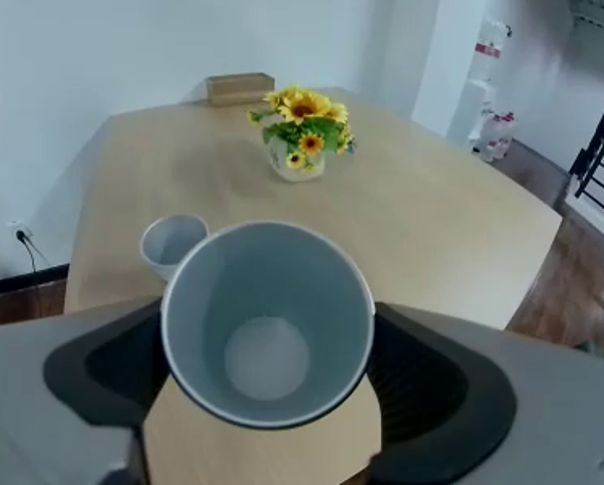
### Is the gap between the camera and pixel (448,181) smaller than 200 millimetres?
Nope

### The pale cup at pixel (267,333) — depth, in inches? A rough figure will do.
5 inches

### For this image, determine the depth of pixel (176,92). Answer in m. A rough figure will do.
0.68 metres

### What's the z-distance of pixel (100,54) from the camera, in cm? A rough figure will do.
45 centimetres

